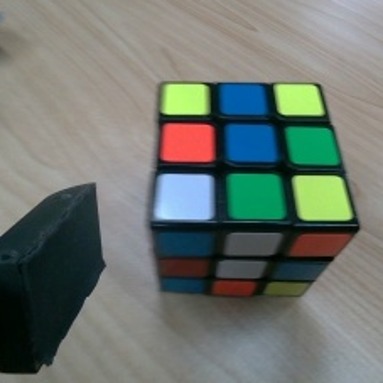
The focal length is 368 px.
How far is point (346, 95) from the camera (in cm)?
20.7
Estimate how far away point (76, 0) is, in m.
0.246
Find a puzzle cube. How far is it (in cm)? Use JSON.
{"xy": [247, 176], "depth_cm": 9.3}
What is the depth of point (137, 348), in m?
0.129
